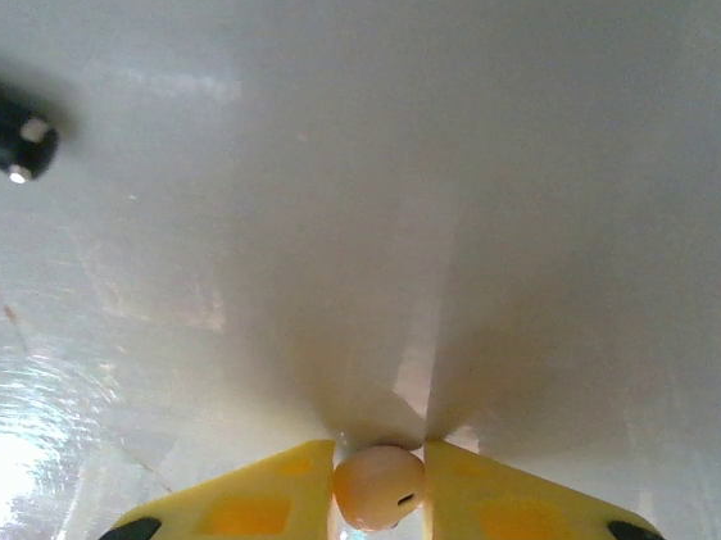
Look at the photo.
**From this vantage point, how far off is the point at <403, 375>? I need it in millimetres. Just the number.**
74

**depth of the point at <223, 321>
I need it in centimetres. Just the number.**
6.9

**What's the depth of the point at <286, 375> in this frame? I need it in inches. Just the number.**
3.1

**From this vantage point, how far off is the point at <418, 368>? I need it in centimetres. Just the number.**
7.2

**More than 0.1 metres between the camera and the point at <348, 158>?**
no

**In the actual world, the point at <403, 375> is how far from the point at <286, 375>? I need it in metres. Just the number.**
0.018

